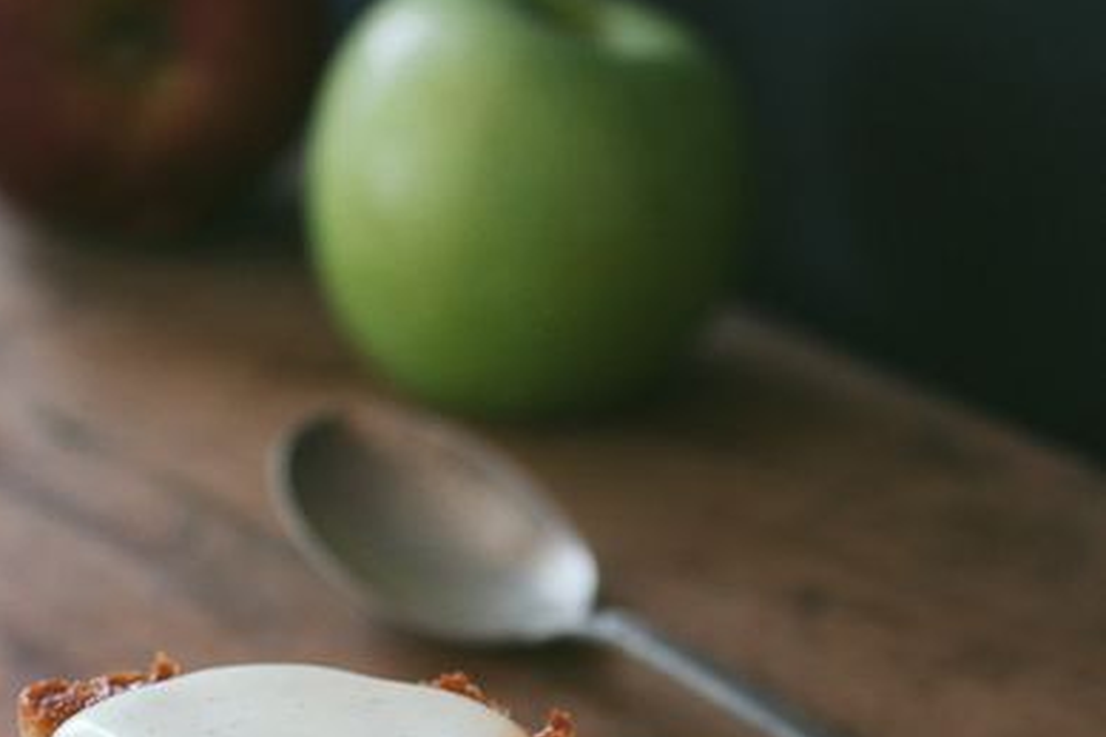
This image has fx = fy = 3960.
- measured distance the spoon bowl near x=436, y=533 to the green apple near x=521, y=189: 2.5 inches
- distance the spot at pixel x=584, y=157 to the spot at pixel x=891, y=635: 3.7 inches
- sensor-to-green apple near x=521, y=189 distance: 24.5 inches
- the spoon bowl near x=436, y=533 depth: 23.3 inches
